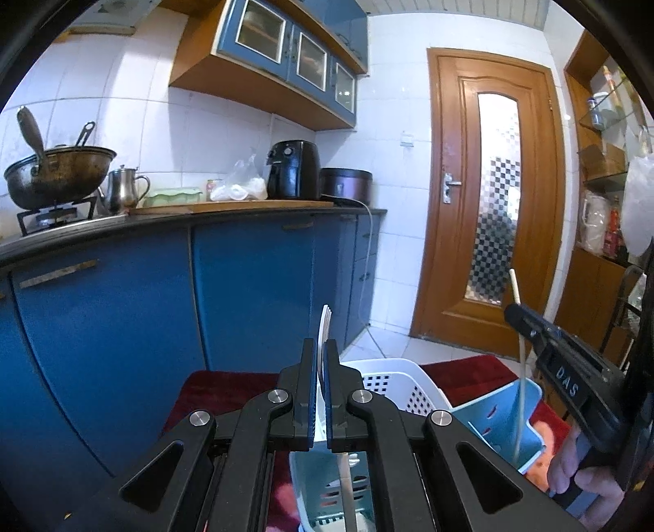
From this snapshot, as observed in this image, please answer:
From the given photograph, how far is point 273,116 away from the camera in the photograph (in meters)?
1.184

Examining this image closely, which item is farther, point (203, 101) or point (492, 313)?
point (492, 313)

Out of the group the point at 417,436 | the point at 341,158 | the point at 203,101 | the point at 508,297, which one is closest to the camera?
the point at 417,436

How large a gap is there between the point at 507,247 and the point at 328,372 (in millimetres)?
1534

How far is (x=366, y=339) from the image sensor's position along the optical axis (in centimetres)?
154.4

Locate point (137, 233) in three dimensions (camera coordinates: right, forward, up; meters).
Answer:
(-0.322, 0.349, 0.082)

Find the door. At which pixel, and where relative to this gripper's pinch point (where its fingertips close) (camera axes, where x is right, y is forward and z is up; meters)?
(490,196), offset (0.960, 1.013, 0.508)

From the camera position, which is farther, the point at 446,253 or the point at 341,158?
the point at 341,158

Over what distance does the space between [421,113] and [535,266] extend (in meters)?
1.134

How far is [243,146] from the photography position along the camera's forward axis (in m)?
1.079

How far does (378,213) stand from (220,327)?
3.737ft

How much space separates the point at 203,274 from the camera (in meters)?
0.504

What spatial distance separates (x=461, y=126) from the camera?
3.613ft

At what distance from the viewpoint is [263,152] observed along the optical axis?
1.201 meters

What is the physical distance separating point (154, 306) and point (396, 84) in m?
1.713

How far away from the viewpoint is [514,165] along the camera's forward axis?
101.5 centimetres

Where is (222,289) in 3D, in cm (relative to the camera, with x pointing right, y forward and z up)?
(-23.2, 55.9, -2.1)

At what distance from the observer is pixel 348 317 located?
132.8cm
